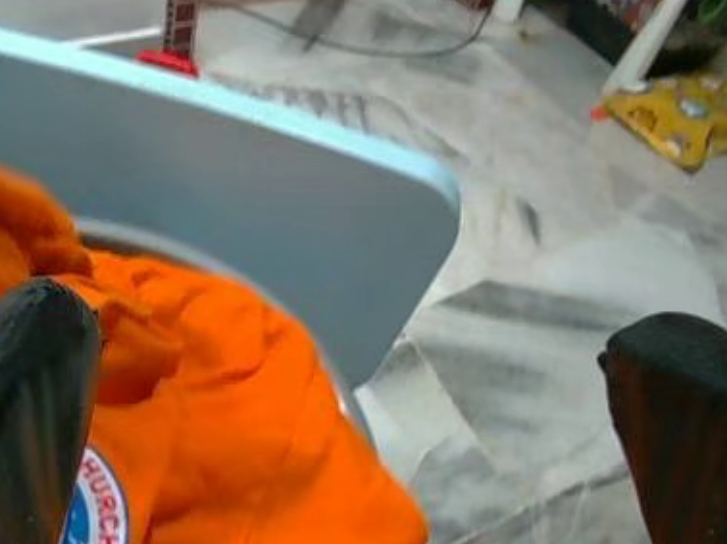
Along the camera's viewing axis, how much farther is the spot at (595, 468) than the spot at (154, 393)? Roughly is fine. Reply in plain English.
By about 83 cm.
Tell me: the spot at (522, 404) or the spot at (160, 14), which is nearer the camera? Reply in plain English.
The spot at (522, 404), by the look of it.
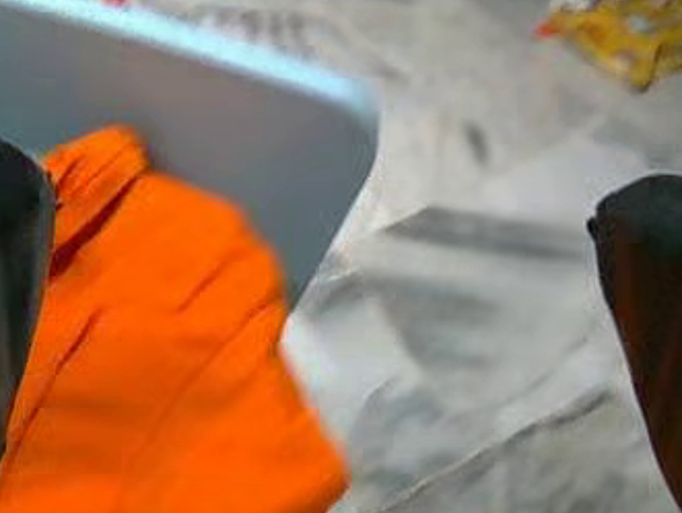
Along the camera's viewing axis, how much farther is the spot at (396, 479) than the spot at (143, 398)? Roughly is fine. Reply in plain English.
By about 73 cm.
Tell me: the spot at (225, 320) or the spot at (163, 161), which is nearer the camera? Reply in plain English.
The spot at (225, 320), by the look of it.
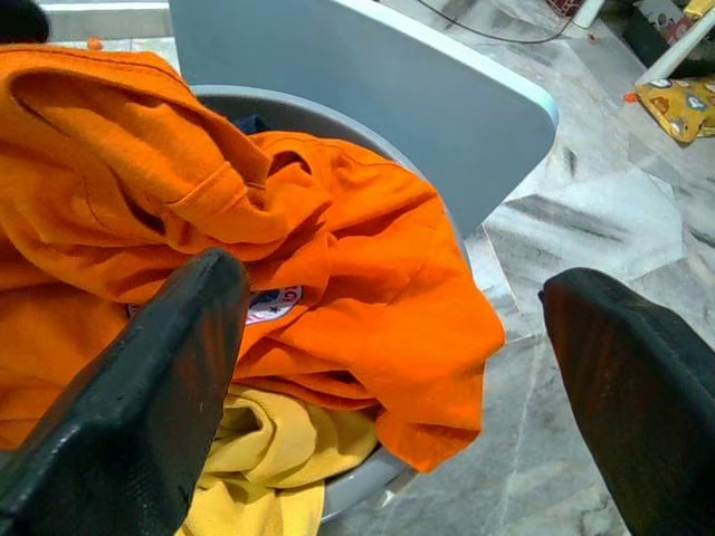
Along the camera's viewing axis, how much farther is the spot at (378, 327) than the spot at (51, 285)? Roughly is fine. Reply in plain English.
By about 4 cm.
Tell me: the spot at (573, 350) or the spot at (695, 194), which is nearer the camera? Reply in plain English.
The spot at (573, 350), by the look of it.
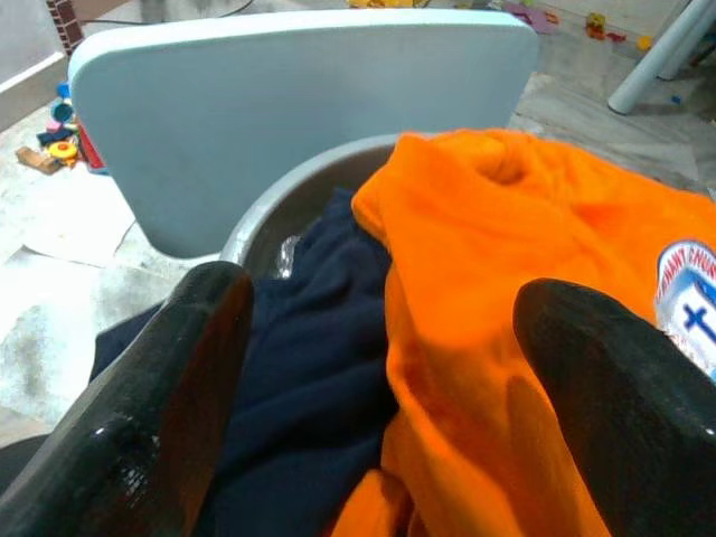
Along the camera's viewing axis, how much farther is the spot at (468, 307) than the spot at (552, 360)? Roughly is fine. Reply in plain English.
By about 4 cm.
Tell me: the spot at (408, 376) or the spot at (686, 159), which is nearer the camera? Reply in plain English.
The spot at (408, 376), by the look of it.
